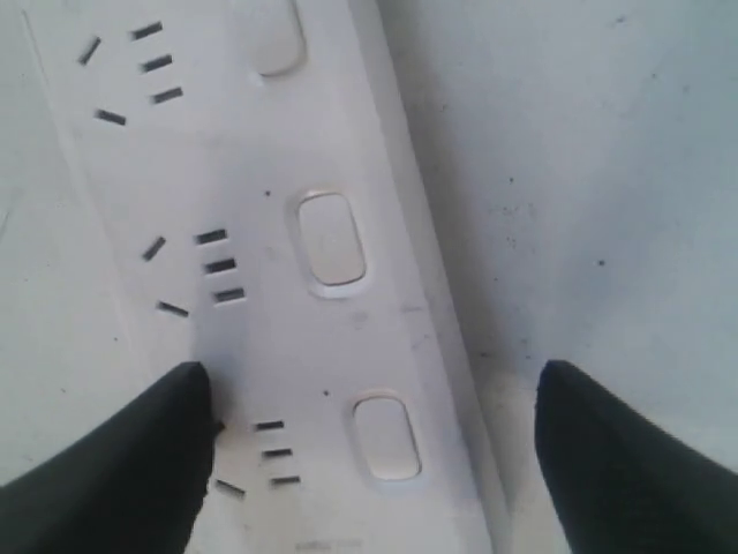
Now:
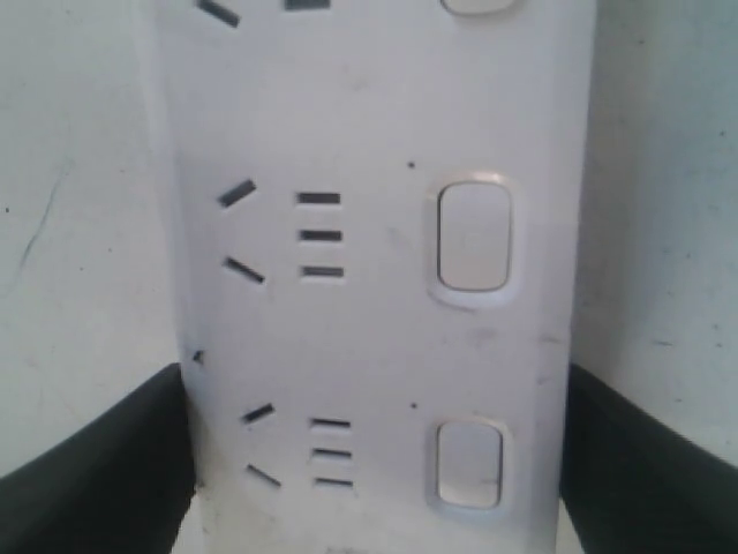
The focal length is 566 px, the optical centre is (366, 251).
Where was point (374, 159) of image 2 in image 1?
[238, 188]
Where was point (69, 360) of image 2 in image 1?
[54, 347]
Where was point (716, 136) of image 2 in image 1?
[510, 184]
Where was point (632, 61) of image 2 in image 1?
[449, 128]
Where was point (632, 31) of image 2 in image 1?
[447, 107]
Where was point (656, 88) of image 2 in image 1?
[466, 148]
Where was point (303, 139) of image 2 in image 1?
[193, 172]
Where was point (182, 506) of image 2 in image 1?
on the gripper
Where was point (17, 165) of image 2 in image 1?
[28, 193]
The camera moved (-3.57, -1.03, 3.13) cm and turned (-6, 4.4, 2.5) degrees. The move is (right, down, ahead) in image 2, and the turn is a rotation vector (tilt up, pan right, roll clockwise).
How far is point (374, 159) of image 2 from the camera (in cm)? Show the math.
Same point in image 1: (238, 188)
Lens distortion: small
With the camera's turn undone = (238, 188) rotated by (6, -4.4, -2.5) degrees = (185, 132)
Disparity in x = 185 - 374 = -189 px
Pixels from centre = 185 - 366 = -181 px
Depth = (focal length * move right - pixels from centre * move ahead) / disparity = (566 * (-3.57) - (-181) * 3.13) / (-189) = (-2020.62 - (-566.53)) / (-189) = -1454.09 / (-189) = 7.7 cm
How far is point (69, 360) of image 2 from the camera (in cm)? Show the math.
Same point in image 1: (54, 347)
Lens distortion: small
With the camera's turn undone = (54, 347) rotated by (6, -4.4, -2.5) degrees = (3, 305)
Disparity in x = 3 - 69 = -66 px
Pixels from centre = 3 - 366 = -363 px
Depth = (focal length * move right - pixels from centre * move ahead) / disparity = (566 * (-3.57) - (-363) * 3.13) / (-66) = (-2020.62 - (-1136.19)) / (-66) = -884.43 / (-66) = 13.4 cm
